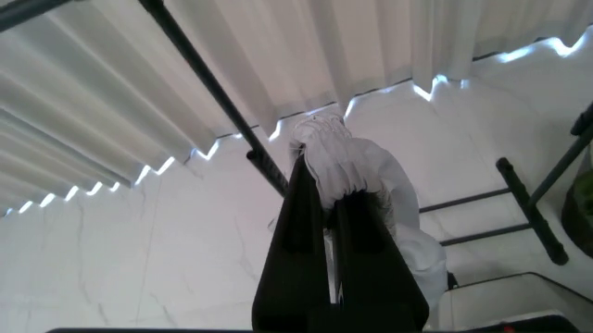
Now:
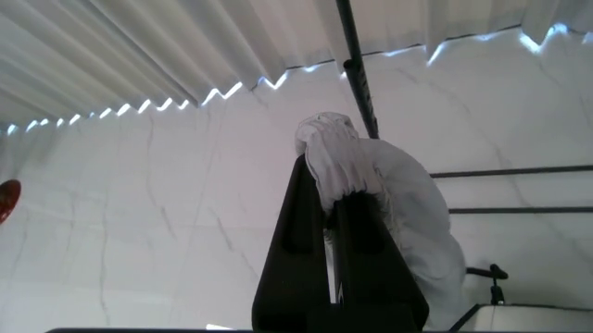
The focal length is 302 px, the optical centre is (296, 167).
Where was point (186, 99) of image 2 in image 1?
[117, 181]
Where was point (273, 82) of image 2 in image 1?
[205, 153]
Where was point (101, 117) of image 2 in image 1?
[21, 211]
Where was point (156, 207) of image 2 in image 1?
[91, 306]
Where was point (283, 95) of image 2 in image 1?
[217, 164]
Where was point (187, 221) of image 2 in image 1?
[129, 315]
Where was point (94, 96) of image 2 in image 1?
[11, 192]
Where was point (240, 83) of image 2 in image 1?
[172, 158]
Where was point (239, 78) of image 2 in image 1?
[170, 153]
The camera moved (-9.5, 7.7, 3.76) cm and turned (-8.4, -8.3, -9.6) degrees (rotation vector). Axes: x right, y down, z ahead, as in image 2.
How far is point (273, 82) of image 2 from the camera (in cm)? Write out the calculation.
Same point in image 1: (205, 153)
Lens distortion: small
Corrected for the turn = (205, 153) rotated by (8.4, 8.3, 9.6) degrees = (257, 98)
Shift in x = 257 - 273 = -16 px
Pixels from centre = 257 - 296 = -39 px
Depth = (focal length × move right - pixels from centre × move ahead) / shift = (302 × (-9.5) - (-39) × 3.76) / (-16) = (-2869 - (-146.64)) / (-16) = -2722.36 / (-16) = 170.1 cm
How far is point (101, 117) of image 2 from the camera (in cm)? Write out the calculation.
Same point in image 1: (21, 211)
Lens distortion: small
Corrected for the turn = (21, 211) rotated by (8.4, 8.3, 9.6) degrees = (92, 126)
Shift in x = 92 - 101 = -9 px, too small to triangulate
Depth ≈ 216.2 cm
